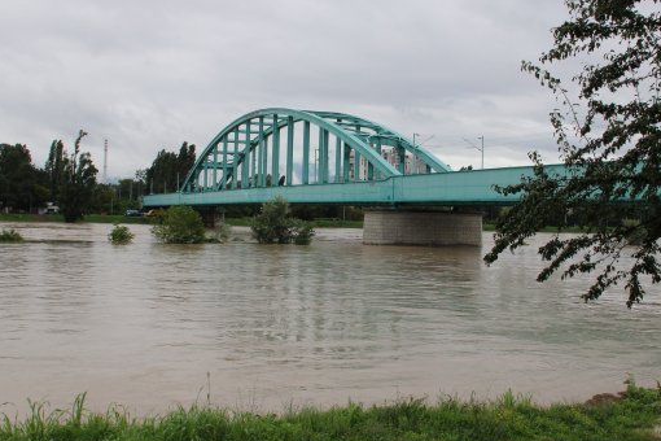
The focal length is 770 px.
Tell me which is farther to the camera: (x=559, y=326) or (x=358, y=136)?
(x=358, y=136)

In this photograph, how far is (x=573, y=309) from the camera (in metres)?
20.0

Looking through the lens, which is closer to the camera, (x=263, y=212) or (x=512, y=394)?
(x=512, y=394)

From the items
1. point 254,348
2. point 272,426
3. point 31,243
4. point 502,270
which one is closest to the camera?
point 272,426

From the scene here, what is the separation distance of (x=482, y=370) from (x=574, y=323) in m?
6.60

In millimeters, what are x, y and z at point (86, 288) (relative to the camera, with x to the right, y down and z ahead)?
(-6997, 1951, 22134)

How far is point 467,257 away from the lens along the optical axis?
4755 cm

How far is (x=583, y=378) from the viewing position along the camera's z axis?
435 inches

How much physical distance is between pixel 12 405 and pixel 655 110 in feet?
23.9

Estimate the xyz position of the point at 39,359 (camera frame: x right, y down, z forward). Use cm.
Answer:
(-423, 203, 1125)

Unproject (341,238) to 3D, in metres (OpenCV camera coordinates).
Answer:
(1.10, 1.76, 77.32)

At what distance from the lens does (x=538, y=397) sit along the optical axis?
31.6 ft

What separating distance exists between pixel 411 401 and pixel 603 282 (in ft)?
10.5

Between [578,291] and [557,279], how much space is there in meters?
5.61

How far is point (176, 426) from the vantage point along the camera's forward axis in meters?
6.23

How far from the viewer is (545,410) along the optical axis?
25.9 ft

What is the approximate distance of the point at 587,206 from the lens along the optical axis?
4.74 m

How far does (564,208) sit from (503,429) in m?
2.94

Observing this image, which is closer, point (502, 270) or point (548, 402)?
point (548, 402)

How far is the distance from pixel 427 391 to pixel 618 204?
5532 mm

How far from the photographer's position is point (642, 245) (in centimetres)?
494

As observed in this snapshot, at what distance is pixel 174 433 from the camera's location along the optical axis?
610cm

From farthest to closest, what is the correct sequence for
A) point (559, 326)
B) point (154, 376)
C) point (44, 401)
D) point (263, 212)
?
point (263, 212) > point (559, 326) > point (154, 376) > point (44, 401)
